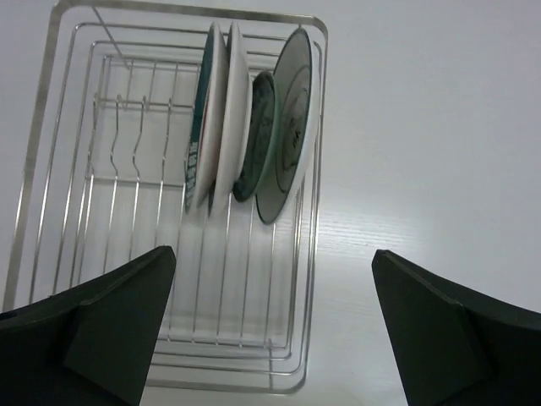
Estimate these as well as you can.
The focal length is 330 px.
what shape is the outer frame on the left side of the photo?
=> it's a rectangle with rounded corners.
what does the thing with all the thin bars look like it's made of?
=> metal wire
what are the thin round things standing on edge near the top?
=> they're plates or similar dishes.
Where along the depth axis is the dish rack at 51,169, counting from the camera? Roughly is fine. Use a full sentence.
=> The z-distance from the camera to the dish rack at 51,169 is 18 inches.
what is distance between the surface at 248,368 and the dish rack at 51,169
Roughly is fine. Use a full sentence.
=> The Euclidean distance from the surface at 248,368 to the dish rack at 51,169 measures 15 inches.
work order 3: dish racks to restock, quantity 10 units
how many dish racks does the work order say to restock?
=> 10 units
